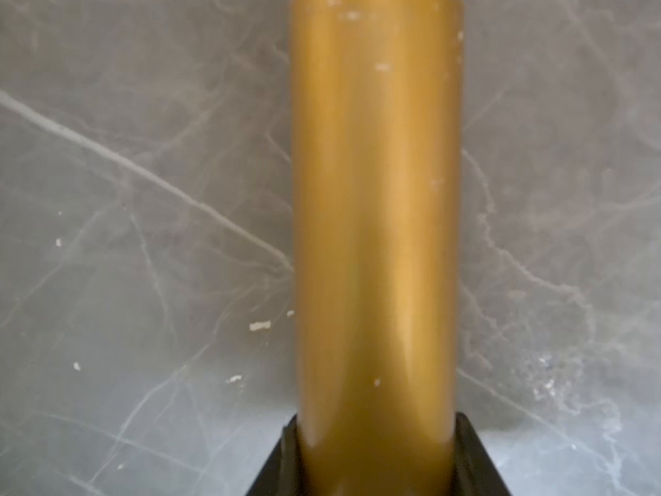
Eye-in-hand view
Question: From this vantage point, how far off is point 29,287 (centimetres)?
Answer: about 11.1 centimetres

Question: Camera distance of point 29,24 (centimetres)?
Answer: about 9.5 centimetres

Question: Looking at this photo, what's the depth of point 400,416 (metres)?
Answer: about 0.064 metres

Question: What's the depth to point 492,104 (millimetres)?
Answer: about 79 millimetres

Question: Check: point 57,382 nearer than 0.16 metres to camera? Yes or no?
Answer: yes

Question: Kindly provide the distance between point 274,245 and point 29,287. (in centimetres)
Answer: about 7.1 centimetres

